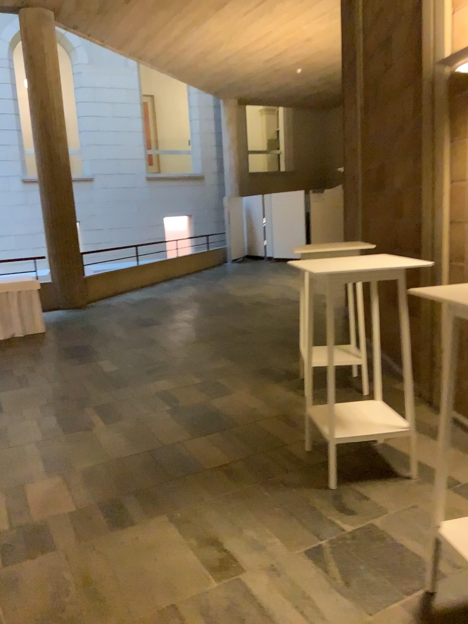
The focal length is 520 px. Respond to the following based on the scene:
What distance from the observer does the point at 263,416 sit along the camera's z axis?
372cm

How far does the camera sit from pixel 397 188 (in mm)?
4410

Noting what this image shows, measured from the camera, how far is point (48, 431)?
372cm

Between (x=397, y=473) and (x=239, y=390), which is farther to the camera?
(x=239, y=390)

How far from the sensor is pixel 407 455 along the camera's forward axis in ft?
9.57

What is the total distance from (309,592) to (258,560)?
0.27 m

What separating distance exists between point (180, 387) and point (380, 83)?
3.12 m

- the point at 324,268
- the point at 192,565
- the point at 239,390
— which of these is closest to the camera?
the point at 192,565

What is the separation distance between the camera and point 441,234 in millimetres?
3551

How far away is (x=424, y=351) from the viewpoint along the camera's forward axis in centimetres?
397

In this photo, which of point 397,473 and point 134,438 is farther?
point 134,438

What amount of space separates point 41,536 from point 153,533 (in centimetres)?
55

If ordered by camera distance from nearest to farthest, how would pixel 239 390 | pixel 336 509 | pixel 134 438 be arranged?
pixel 336 509, pixel 134 438, pixel 239 390

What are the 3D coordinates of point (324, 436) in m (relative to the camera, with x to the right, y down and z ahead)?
(0.49, 0.70, 2.78)

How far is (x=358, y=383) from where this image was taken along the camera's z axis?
4.17 metres

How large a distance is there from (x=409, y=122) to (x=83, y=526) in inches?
142

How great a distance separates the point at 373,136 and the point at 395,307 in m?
1.61

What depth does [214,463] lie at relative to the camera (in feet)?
10.1

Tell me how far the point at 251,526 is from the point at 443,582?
33.5 inches

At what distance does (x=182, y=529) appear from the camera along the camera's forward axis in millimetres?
2457

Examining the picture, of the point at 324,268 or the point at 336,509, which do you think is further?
the point at 324,268

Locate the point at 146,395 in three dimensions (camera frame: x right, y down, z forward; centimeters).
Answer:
(-72, 75, 432)

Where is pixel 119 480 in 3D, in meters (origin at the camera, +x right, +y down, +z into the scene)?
(-0.65, 1.00, 2.96)
